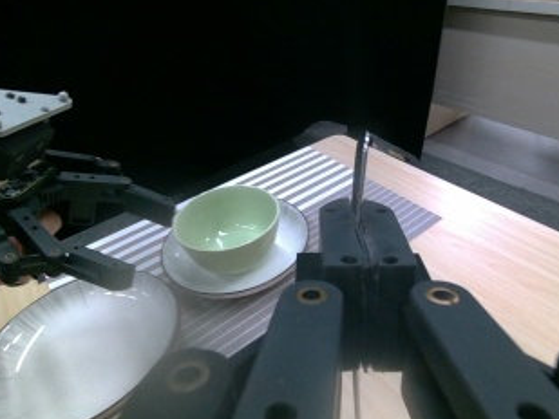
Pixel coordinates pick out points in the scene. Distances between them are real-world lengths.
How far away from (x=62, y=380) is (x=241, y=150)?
55.16 inches

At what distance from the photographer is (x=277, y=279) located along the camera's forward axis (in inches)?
17.35

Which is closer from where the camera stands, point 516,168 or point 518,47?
point 518,47

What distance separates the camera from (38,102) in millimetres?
277

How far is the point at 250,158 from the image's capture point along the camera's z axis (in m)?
1.768

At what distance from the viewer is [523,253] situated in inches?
17.39

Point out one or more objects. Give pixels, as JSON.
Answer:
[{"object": "thin handle", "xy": [359, 176]}]

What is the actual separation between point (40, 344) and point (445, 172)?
1.722 m

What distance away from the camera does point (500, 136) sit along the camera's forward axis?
6.426 ft

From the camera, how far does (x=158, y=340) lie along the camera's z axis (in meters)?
0.403

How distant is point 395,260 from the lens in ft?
0.263

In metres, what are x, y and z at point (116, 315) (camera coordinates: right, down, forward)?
(-0.175, 0.115, 0.443)

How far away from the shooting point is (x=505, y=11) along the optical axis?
1361mm

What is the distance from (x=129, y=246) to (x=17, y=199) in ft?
0.971

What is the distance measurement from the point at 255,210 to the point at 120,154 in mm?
1053

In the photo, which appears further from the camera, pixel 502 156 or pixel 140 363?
pixel 502 156

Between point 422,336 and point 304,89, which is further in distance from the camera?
point 304,89

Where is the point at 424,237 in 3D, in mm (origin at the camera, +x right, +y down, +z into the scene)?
(187, 36, 489)
